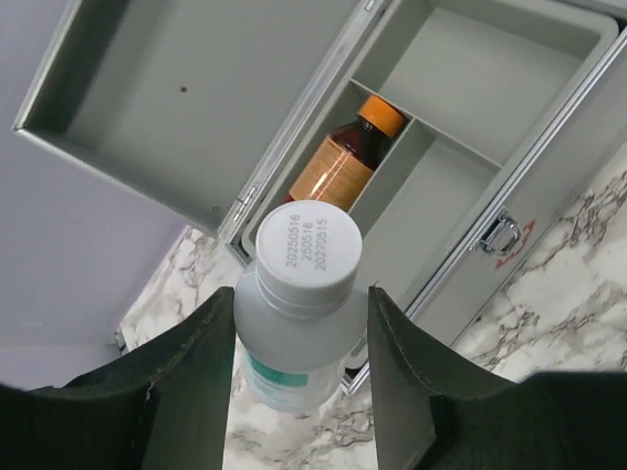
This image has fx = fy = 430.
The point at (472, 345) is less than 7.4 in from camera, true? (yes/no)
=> No
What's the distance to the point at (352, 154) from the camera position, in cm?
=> Roughly 28.4 cm from the viewpoint.
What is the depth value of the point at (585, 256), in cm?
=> Its depth is about 29.6 cm.
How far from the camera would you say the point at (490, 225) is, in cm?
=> Roughly 22.4 cm.
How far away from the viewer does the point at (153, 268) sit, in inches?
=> The point at (153, 268) sits about 23.9 in away.
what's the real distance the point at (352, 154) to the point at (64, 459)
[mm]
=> About 252 mm, straight-line.
